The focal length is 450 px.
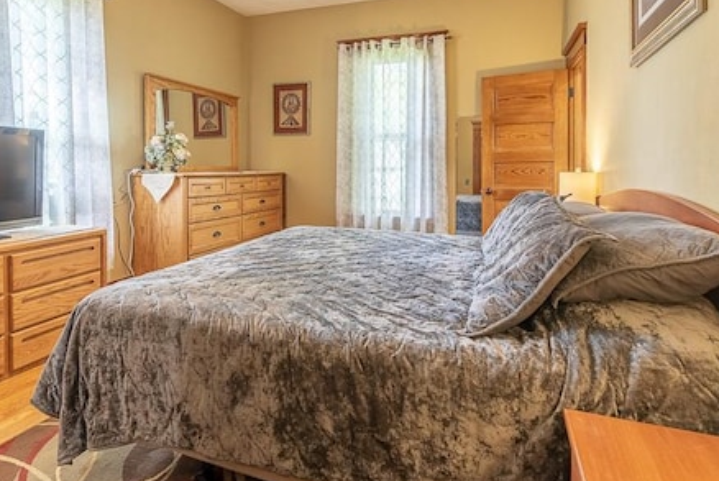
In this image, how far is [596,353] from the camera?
1.10m

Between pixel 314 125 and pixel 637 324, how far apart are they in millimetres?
4275

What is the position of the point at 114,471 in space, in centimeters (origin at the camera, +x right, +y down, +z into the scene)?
(-90, 83, 168)

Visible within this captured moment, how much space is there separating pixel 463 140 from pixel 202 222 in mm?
2627

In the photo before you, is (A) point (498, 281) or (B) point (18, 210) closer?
(A) point (498, 281)

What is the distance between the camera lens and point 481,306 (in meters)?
1.28

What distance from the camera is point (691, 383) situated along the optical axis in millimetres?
1019

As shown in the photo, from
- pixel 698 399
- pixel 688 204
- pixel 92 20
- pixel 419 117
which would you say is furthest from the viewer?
pixel 419 117

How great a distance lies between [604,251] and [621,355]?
0.29 meters

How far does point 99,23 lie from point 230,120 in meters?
1.84

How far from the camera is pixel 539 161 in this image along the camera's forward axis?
3.99 m

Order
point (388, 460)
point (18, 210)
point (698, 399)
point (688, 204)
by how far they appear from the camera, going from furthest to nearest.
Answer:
point (18, 210)
point (688, 204)
point (388, 460)
point (698, 399)

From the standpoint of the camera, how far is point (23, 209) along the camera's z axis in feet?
8.21

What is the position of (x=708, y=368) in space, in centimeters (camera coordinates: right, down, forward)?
(71, 26, 102)

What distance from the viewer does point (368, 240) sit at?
2.54 m

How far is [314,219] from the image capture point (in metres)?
5.14

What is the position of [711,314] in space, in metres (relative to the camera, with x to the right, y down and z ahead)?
(0.85, 0.17, 1.19)

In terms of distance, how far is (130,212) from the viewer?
12.1 feet

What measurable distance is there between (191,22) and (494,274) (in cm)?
407

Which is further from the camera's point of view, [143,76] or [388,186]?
[388,186]

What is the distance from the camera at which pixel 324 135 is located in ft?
16.3

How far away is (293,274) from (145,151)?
107 inches

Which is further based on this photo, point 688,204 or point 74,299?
point 74,299
